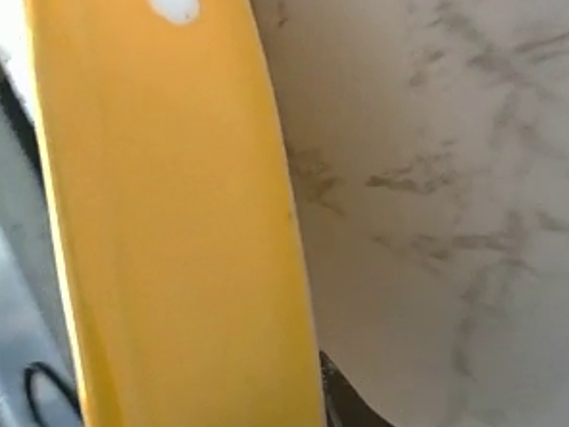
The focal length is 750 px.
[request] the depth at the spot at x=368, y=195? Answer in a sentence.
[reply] From where the picture was taken, the spot at x=368, y=195 is about 15 centimeters away.
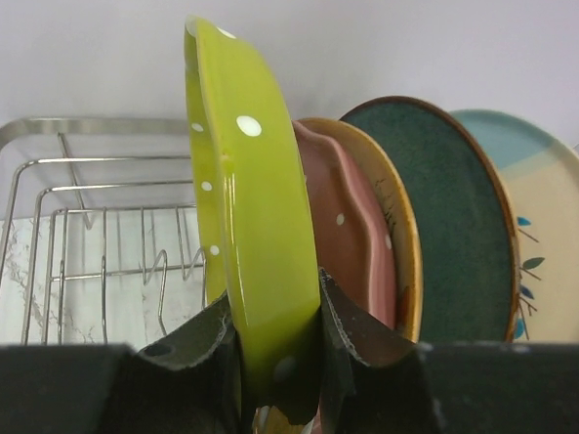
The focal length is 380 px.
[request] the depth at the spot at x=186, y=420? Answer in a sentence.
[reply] From where the picture was taken, the spot at x=186, y=420 is about 6 centimeters away.
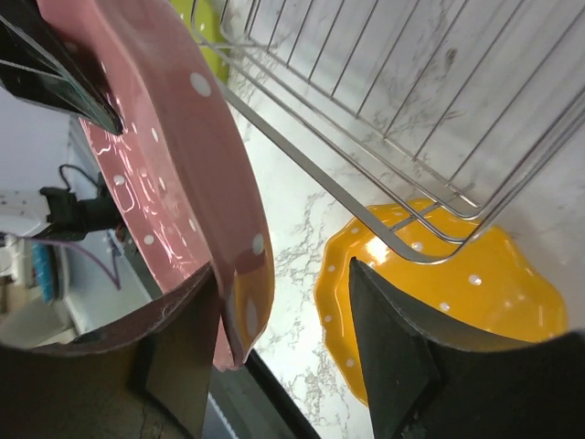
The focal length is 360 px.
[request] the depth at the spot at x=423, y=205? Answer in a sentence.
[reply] From where the picture was taken, the spot at x=423, y=205 is about 26 centimeters away.
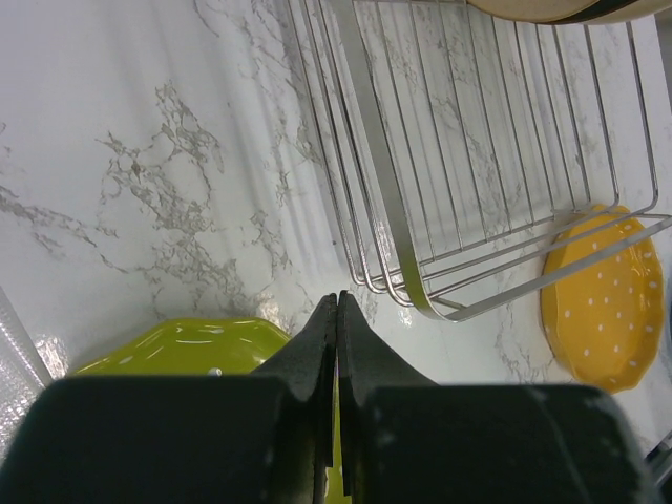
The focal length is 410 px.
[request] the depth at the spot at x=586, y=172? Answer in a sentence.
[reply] From where the picture was taken, the spot at x=586, y=172 is about 45 centimeters away.
